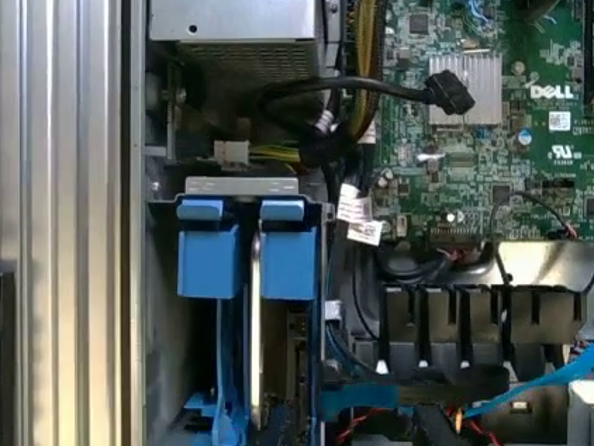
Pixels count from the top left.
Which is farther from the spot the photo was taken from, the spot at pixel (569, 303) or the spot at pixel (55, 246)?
the spot at pixel (55, 246)

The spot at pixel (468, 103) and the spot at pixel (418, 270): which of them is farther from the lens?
the spot at pixel (418, 270)

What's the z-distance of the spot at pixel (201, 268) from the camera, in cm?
~21.9 cm

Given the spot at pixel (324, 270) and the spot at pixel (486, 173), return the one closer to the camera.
the spot at pixel (324, 270)

